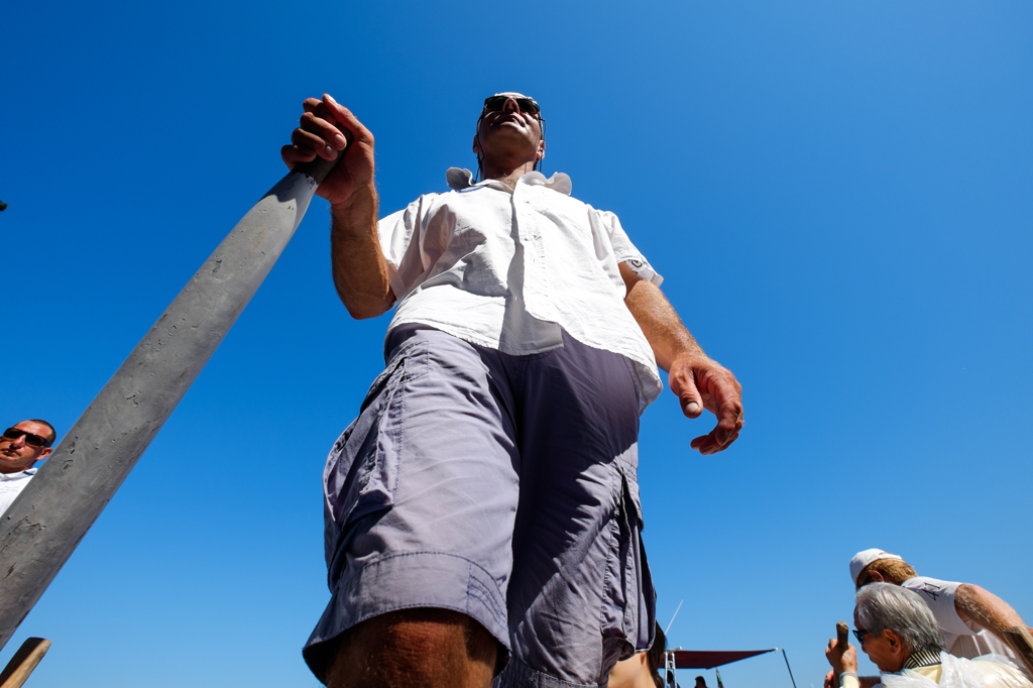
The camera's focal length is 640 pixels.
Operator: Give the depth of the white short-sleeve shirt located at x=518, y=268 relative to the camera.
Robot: 4.0 ft
